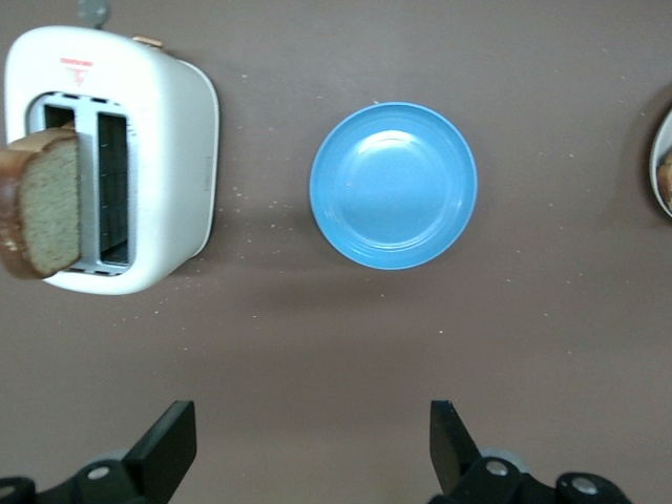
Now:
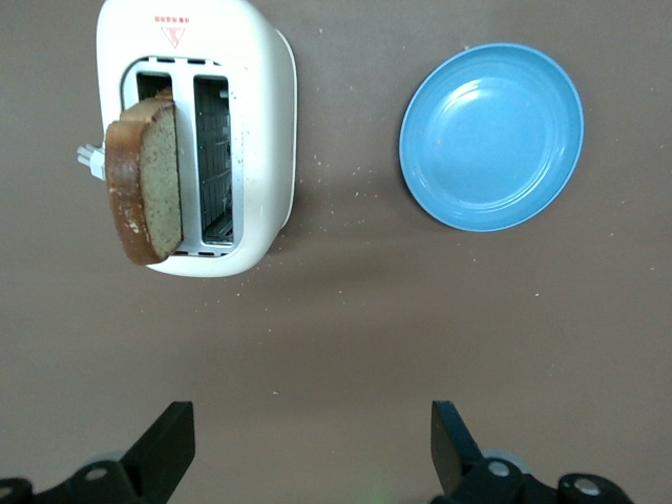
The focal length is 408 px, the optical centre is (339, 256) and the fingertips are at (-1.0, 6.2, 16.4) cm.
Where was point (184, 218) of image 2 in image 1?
[83, 238]
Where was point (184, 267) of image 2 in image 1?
[78, 283]
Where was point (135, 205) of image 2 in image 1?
[11, 226]
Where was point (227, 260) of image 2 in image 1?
[121, 280]
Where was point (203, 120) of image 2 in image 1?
[112, 150]
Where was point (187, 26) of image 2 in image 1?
[90, 69]
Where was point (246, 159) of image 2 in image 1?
[141, 190]
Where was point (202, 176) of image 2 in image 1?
[105, 201]
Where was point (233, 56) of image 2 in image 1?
[133, 98]
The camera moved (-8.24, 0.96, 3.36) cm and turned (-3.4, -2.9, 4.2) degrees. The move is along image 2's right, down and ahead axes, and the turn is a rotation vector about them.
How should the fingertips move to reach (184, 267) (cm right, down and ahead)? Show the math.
Match in image 1: (78, 283)
Lens distortion: small
With the camera's turn undone = (78, 283) rotated by (3.4, 2.9, -4.2) degrees = (109, 276)
Disparity in x = 109 - 184 = -75 px
Pixels from centre = 109 - 339 = -230 px
Depth = (focal length * move right - pixels from centre * move ahead) / disparity = (408 * (-8.24) - (-230) * 3.36) / (-75) = (-3361.92 - (-772.8)) / (-75) = -2589.12 / (-75) = 34.5 cm
Right of the camera = (x - centre x) * depth / focal length = (184 - 339) * 34.5 / 408 = -13.1 cm
Down from the camera = (y - centre y) * depth / focal length = (267 - 256) * 34.5 / 408 = 0.9 cm
From the fingertips = (right, down, depth) - fingertips = (-13.1, 0.9, 34.5) - (-1.0, 6.2, 16.4) = (-12.1, -5.3, 18.1) cm
Between the fingers? no
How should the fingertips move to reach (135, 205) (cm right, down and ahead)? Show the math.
Match in image 1: (11, 226)
Lens distortion: small
With the camera's turn undone = (11, 226) rotated by (3.4, 2.9, -4.2) degrees = (40, 226)
Disparity in x = 40 - 135 = -95 px
Pixels from centre = 40 - 339 = -299 px
Depth = (focal length * move right - pixels from centre * move ahead) / disparity = (408 * (-8.24) - (-299) * 3.36) / (-95) = (-3361.92 - (-1004.64)) / (-95) = -2357.28 / (-95) = 24.8 cm
Right of the camera = (x - centre x) * depth / focal length = (135 - 339) * 24.8 / 408 = -12.4 cm
Down from the camera = (y - centre y) * depth / focal length = (205 - 256) * 24.8 / 408 = -3.1 cm
From the fingertips = (right, down, depth) - fingertips = (-12.4, -3.1, 24.8) - (-1.0, 6.2, 16.4) = (-11.4, -9.3, 8.4) cm
Between the fingers? no
